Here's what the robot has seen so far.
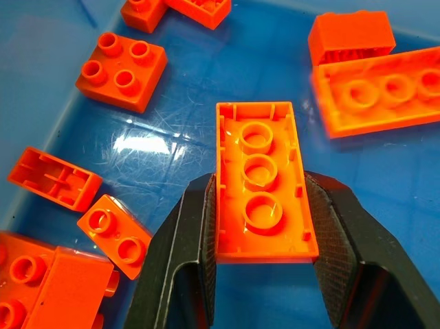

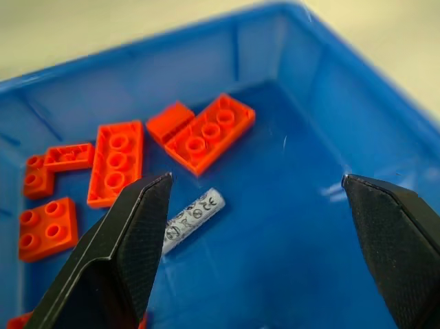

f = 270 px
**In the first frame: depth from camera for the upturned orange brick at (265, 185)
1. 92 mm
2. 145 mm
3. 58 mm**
1.

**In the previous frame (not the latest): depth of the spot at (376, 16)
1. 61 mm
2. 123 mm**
2.

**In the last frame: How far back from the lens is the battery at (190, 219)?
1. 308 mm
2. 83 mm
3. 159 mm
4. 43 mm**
3.

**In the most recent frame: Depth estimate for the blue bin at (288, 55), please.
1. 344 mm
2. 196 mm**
2.

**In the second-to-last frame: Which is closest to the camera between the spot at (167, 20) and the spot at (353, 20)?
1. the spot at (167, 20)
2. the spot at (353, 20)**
2.

